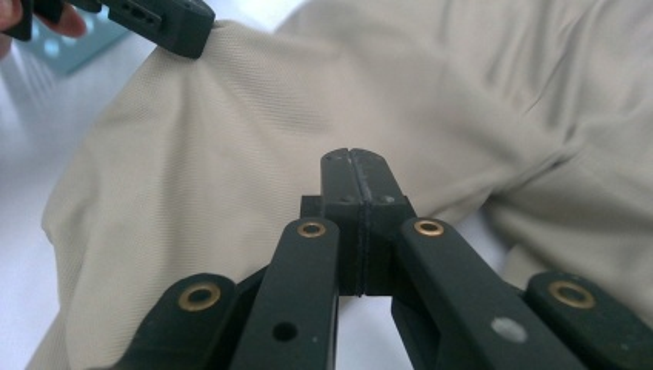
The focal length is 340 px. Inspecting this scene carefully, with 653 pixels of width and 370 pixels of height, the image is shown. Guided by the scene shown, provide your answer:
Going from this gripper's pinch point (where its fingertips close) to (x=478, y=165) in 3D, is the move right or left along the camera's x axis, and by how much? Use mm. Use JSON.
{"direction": "right", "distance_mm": 57}

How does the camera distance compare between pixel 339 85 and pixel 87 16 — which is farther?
pixel 87 16

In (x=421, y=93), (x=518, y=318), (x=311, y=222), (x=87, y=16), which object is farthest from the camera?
(x=87, y=16)

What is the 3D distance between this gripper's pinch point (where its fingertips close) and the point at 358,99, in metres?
0.09

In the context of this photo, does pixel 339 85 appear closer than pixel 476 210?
No

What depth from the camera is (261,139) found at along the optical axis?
0.17 meters

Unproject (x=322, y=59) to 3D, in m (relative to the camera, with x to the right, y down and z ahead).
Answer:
(-0.002, -0.072, 0.193)

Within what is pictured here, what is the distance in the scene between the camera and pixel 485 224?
14.0 cm

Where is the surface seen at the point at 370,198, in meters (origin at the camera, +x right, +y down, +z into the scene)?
(0.011, 0.003, 0.085)

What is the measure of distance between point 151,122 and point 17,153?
14.7cm

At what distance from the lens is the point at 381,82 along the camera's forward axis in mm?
180

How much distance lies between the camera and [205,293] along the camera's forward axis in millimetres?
62

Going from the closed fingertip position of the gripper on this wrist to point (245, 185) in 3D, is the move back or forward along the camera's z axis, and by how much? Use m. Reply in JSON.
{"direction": "forward", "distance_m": 0.055}

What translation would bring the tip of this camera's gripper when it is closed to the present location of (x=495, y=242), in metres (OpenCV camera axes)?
(0.062, 0.018, 0.027)

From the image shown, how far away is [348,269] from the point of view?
84 millimetres

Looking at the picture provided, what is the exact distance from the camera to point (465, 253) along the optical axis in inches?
2.63

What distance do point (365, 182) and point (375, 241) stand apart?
0.02m

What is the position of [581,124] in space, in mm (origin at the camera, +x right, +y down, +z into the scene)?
(115, -27, 150)

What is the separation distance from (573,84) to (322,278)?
16.7 cm

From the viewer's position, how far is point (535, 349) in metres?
0.05

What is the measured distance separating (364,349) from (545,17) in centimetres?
19.6

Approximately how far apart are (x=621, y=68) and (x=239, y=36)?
186 mm

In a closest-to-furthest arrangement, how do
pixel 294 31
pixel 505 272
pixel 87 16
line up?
pixel 505 272
pixel 294 31
pixel 87 16

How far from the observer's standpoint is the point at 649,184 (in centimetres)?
13.0

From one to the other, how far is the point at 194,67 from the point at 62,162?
0.422 feet

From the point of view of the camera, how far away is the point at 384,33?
0.19m

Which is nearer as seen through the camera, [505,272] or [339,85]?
[505,272]
